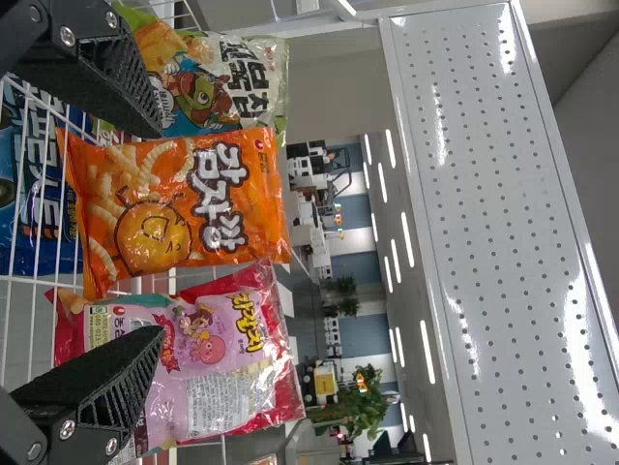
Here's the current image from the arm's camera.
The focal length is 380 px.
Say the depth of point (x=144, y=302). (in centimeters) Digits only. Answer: 35.9
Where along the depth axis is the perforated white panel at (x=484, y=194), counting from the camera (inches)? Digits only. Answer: 17.5
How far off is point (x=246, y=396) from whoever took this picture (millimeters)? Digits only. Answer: 363
